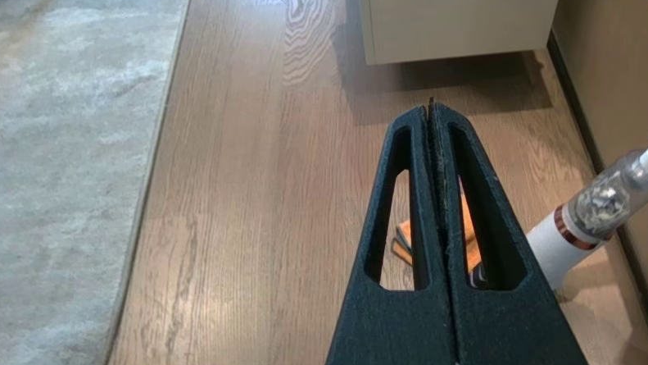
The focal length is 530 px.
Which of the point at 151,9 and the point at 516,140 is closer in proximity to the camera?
the point at 516,140

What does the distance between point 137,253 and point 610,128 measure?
91.5cm

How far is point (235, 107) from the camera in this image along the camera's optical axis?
1218mm

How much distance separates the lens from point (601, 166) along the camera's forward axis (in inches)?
37.76

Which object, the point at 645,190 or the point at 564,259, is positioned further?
the point at 564,259

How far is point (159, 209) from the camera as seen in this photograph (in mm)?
1099

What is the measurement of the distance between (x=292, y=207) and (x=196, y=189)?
0.21 m

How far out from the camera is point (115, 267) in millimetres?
1038

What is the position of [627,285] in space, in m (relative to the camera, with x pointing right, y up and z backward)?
(0.526, -0.179, -0.871)

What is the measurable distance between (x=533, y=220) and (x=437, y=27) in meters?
0.41

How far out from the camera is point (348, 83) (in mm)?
1212

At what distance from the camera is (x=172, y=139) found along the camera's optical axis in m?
1.19

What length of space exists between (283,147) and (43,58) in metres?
0.71

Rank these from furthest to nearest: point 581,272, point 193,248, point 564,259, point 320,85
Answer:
point 320,85
point 193,248
point 581,272
point 564,259

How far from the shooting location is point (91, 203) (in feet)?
3.69

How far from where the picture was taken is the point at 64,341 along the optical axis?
0.97 meters

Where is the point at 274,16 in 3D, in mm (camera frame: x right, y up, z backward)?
(-129, 434, -1371)

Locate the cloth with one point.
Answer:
(404, 240)
